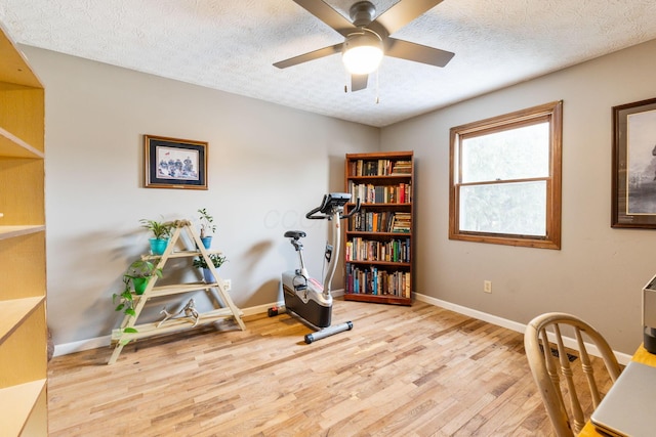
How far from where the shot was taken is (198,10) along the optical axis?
5.54ft

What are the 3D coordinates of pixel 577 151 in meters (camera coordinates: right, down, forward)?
(2.01, -0.54, 2.27)

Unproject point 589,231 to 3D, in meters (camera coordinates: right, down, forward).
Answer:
(2.06, 0.10, 2.21)

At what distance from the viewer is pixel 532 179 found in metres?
2.54

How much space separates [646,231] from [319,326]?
2.55 m

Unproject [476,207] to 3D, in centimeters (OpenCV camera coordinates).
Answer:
(159, -12, 302)

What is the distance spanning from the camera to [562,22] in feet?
5.76

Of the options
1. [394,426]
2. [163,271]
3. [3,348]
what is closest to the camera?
[3,348]

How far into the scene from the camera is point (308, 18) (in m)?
1.75

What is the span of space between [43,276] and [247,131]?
220cm

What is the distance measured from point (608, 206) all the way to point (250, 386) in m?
2.87

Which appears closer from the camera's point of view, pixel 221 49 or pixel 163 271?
pixel 221 49

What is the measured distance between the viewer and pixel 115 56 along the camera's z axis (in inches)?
86.4

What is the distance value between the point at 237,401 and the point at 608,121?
323 cm

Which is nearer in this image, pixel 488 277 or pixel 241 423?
pixel 241 423

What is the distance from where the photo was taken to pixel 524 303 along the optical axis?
8.51 ft

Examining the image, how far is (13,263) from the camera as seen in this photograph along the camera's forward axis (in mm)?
1067

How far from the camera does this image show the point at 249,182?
2992 millimetres

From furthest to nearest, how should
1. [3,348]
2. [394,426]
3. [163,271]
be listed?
1. [163,271]
2. [394,426]
3. [3,348]

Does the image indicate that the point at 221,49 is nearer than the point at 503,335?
Yes

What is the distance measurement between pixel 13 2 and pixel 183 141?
122cm

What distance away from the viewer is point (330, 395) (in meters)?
1.72

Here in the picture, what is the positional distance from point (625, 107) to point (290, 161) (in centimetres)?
285
